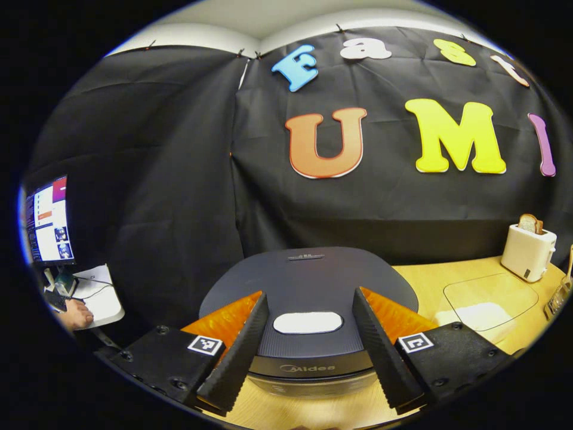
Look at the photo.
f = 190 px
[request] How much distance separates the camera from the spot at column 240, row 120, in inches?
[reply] 30.5 in
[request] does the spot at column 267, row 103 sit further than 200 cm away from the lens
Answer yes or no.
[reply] No
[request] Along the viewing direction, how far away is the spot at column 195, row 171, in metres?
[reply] 0.708 m
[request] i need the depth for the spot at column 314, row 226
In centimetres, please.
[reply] 64.2 cm
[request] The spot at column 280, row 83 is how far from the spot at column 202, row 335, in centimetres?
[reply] 100.9 cm
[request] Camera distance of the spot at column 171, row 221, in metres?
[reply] 0.665 m
